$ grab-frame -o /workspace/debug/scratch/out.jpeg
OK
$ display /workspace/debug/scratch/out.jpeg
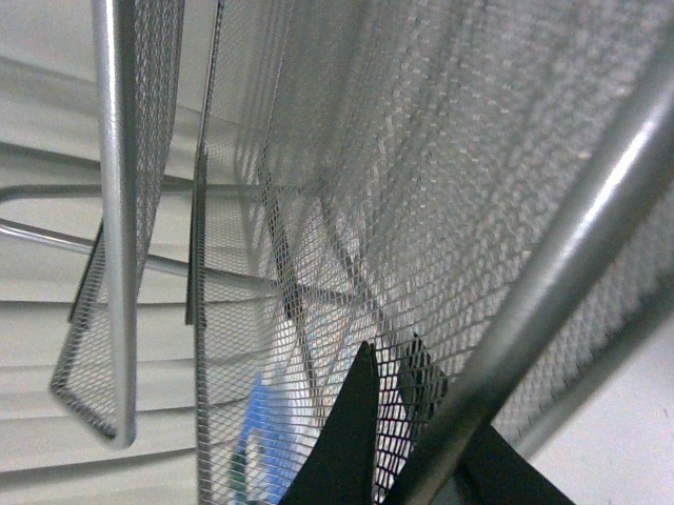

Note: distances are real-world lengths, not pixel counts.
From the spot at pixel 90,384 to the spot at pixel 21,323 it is 13.6in.
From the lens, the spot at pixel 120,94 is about 3.6in away.
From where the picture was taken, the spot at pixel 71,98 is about 13.3in away.
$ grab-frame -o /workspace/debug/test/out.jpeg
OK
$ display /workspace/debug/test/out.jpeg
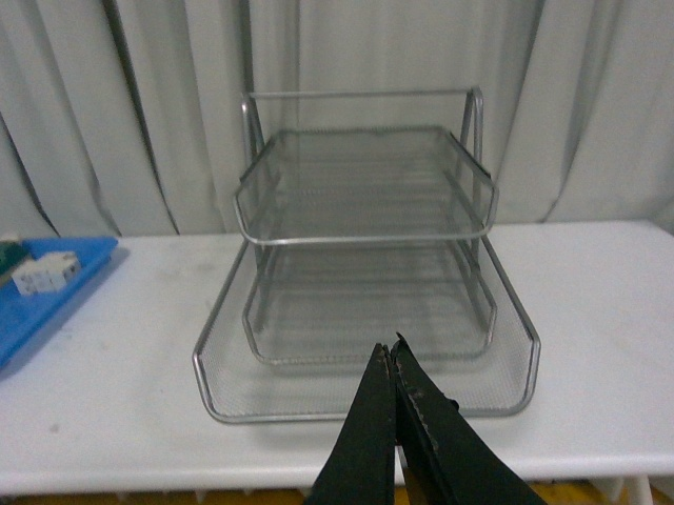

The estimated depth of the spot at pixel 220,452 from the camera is 14.9in.
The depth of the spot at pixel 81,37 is 22.3in.
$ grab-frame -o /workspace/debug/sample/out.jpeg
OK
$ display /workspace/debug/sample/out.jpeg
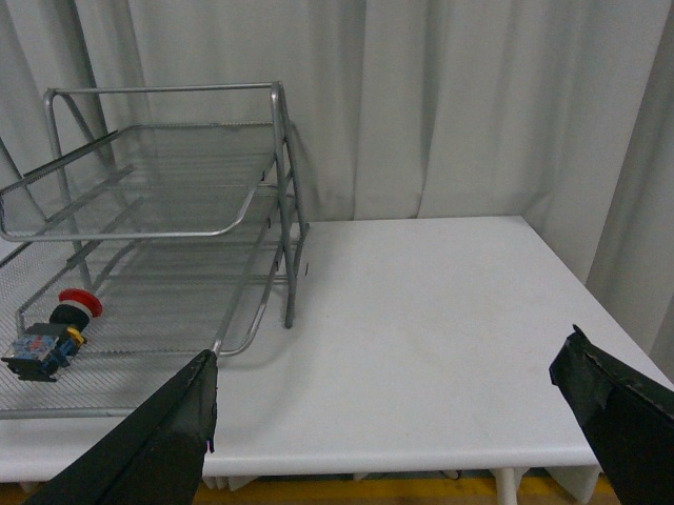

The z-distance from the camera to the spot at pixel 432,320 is 20.6in.
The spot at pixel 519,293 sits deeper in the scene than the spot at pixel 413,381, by 5.1in.
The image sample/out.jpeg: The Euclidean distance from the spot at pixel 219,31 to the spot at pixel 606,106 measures 21.8in.
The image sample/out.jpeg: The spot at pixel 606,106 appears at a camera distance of 23.3in.
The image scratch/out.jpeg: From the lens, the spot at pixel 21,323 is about 17.2in away.
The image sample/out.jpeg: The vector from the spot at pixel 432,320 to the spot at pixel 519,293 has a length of 5.5in.
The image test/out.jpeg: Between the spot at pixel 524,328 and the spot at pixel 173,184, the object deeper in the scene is the spot at pixel 173,184.
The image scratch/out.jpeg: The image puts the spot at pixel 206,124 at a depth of 14.5in.
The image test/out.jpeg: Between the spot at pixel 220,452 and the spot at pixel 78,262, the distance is 16.8in.
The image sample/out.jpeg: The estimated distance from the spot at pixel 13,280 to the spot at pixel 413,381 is 19.2in.
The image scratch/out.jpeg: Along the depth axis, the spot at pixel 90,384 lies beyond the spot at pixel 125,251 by 2.5in.
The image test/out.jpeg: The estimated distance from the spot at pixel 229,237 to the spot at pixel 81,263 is 9.3in.
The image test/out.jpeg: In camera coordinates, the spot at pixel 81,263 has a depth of 26.2in.
